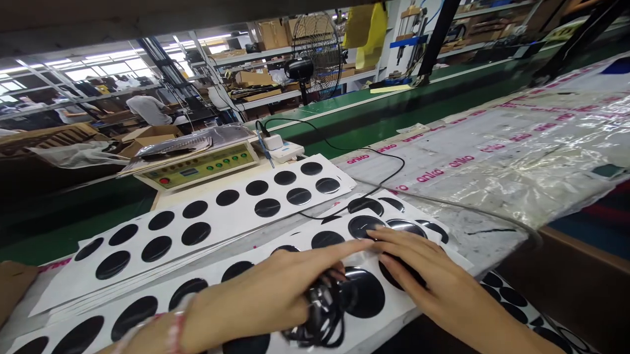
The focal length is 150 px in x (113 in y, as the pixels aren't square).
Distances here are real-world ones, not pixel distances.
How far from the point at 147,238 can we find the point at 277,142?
0.379 metres

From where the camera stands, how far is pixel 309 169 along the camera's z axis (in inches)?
13.96

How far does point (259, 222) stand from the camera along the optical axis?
0.269 meters

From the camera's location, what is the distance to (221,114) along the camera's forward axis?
5.823ft

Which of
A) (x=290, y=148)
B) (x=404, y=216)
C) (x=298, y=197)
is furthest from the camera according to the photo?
(x=290, y=148)

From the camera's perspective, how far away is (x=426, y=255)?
0.176 meters

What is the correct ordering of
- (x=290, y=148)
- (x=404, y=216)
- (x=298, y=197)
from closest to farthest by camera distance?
(x=404, y=216)
(x=298, y=197)
(x=290, y=148)

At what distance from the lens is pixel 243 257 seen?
0.725 feet

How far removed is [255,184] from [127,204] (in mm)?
371

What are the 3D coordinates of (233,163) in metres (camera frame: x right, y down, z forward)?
(-0.213, -0.048, 0.376)

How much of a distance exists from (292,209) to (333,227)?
0.084m

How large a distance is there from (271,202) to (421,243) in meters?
0.234

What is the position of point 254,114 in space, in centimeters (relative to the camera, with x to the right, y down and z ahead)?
(-82.6, -112.2, 200.9)

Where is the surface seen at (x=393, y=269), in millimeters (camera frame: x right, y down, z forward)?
(85, 135, 185)

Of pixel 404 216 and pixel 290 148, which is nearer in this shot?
pixel 404 216

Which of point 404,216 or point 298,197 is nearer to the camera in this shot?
point 404,216

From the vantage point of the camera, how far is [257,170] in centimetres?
37.3

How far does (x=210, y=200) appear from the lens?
0.301 metres

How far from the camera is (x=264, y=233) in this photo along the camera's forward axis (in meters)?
0.266

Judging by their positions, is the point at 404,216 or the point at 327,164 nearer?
the point at 404,216

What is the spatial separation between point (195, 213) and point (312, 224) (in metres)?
0.234

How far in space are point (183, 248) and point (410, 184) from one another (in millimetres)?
441

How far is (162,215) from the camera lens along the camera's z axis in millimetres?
278
